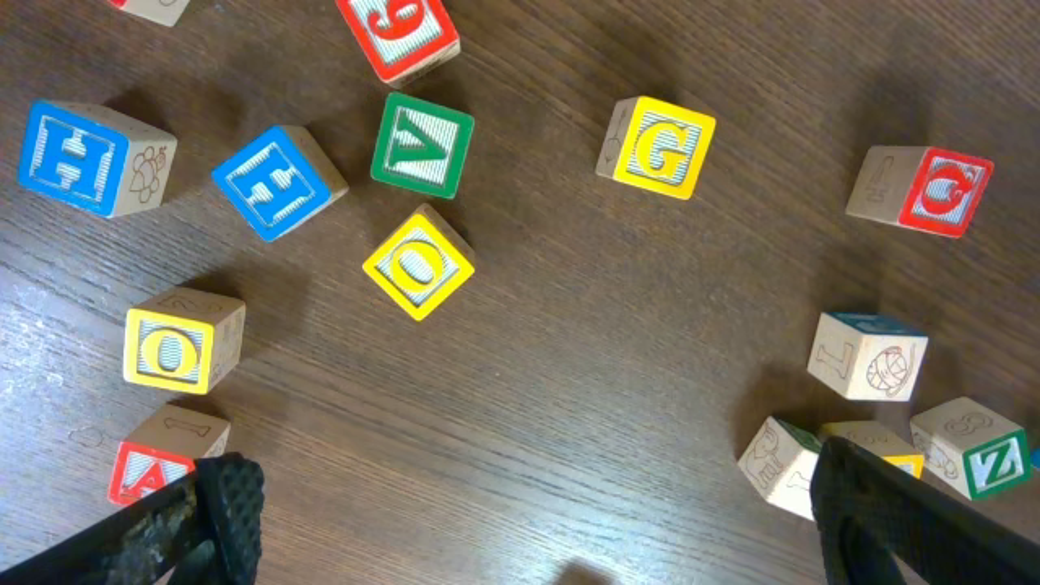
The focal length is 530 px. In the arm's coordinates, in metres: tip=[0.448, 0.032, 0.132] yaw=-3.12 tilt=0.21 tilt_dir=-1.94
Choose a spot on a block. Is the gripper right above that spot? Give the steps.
Block: pixel (95, 153)
Going straight down, the gripper lands at: (492, 289)
Offset right in the picture ≈ -0.133 m
Offset up in the picture ≈ 0.057 m
Picture right, in the arm's axes = (cos(yaw), sin(yaw)) = (cos(-3.12), sin(-3.12)) = (-1.000, -0.022)
Picture up, in the arm's axes = (-sin(yaw), cos(yaw)) = (0.022, -1.000)
Move = offset right × picture right + offset up × picture up = -0.133 × (-1.000, -0.022) + 0.057 × (0.022, -1.000) = (0.134, -0.054) m
New position = tip + move = (0.448, 0.032) + (0.134, -0.054) = (0.582, -0.022) m
Length of the move = √(0.134² + (-0.054)²) = 0.144 m
Lined up (within 0.02 m)? 0.144 ≥ 0.02, so no
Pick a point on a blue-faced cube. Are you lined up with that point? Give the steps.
Blue-faced cube: pixel (280, 179)
Going straight down, the gripper lands at: (492, 289)
Offset right in the picture ≈ -0.074 m
Offset up in the picture ≈ 0.049 m
Picture right, in the arm's axes = (cos(yaw), sin(yaw)) = (cos(-3.12), sin(-3.12)) = (-1.000, -0.022)
Picture up, in the arm's axes = (-sin(yaw), cos(yaw)) = (0.022, -1.000)
Move = offset right × picture right + offset up × picture up = -0.074 × (-1.000, -0.022) + 0.049 × (0.022, -1.000) = (0.075, -0.047) m
New position = tip + move = (0.448, 0.032) + (0.075, -0.047) = (0.523, -0.015) m
Length of the move = √(0.075² + (-0.047)²) = 0.089 m
Lined up (within 0.02 m)? 0.089 ≥ 0.02, so no
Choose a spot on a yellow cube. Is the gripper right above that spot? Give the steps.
Yellow cube: pixel (420, 262)
Going straight down, the gripper lands at: (492, 289)
Offset right in the picture ≈ -0.028 m
Offset up in the picture ≈ 0.019 m
Picture right, in the arm's axes = (cos(yaw), sin(yaw)) = (cos(-3.12), sin(-3.12)) = (-1.000, -0.022)
Picture up, in the arm's axes = (-sin(yaw), cos(yaw)) = (0.022, -1.000)
Move = offset right × picture right + offset up × picture up = -0.028 × (-1.000, -0.022) + 0.019 × (0.022, -1.000) = (0.028, -0.018) m
New position = tip + move = (0.448, 0.032) + (0.028, -0.018) = (0.476, 0.014) m
Length of the move = √(0.028² + (-0.018)²) = 0.033 m
Lined up (within 0.02 m)? 0.033 ≥ 0.02, so no
